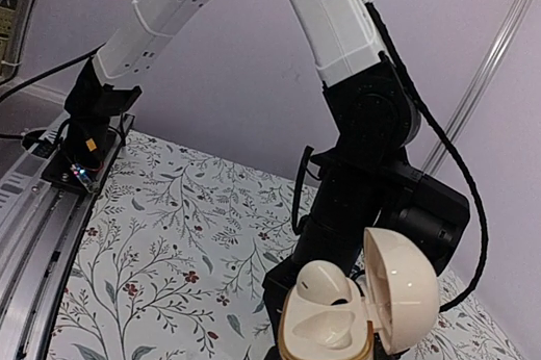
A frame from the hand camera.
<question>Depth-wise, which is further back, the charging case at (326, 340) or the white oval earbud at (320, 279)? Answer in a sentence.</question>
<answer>Checking the charging case at (326, 340) against the white oval earbud at (320, 279), the farther from the camera turns out to be the white oval earbud.</answer>
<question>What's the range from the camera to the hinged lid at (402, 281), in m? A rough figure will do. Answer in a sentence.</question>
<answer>The hinged lid at (402, 281) lies at roughly 0.08 m from the camera.</answer>
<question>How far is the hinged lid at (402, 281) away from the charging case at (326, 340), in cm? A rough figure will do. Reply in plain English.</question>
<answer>Straight-line distance, the hinged lid at (402, 281) to the charging case at (326, 340): 2 cm.</answer>
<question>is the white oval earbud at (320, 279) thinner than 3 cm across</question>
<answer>yes</answer>
